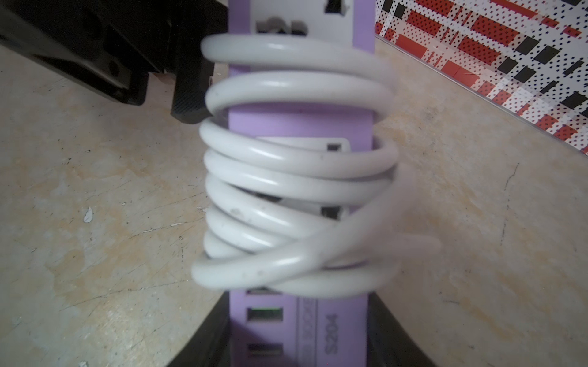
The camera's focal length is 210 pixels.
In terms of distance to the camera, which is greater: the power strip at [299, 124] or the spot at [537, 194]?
The more distant is the spot at [537, 194].
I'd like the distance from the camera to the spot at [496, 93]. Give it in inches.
About 16 inches.
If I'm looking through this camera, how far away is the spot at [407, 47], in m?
The camera is 0.47 meters from the spot at [407, 47].
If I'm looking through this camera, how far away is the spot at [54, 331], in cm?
17 centimeters, roughly.
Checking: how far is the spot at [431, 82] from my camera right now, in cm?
Estimated at 38 centimeters.
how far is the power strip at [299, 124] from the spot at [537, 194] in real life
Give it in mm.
They're about 397 millimeters apart.
